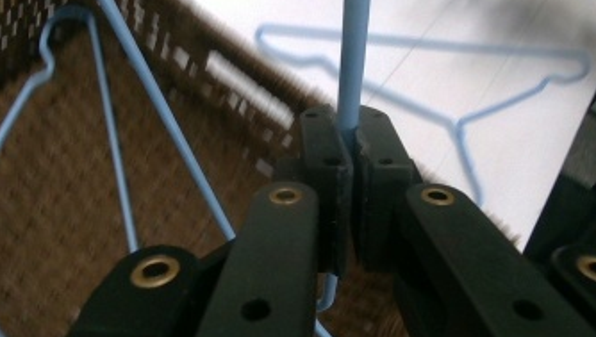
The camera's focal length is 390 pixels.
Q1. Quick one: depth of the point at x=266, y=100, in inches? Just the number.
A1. 10.6

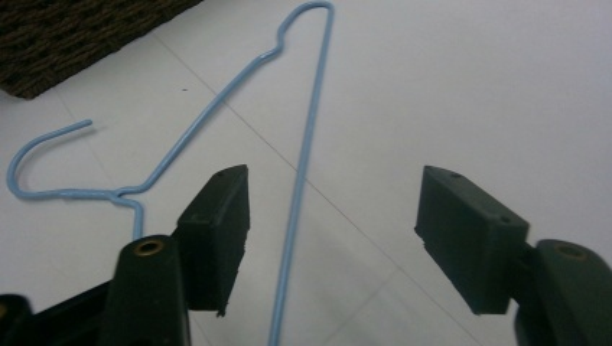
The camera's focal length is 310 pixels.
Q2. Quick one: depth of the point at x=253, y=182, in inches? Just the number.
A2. 7.5

